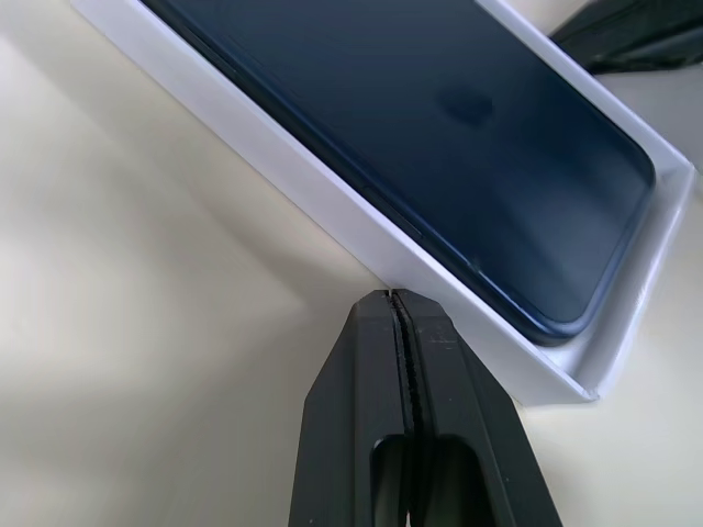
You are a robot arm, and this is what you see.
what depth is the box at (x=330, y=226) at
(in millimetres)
I'd estimate 102 millimetres.
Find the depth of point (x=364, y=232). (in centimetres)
About 9.4 centimetres from the camera.
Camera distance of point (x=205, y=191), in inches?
I'd estimate 3.9 inches.
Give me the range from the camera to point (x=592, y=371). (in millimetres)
About 90 millimetres from the camera.
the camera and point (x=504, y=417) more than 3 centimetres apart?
yep
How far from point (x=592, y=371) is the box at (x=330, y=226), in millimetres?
I'd say 65 millimetres.
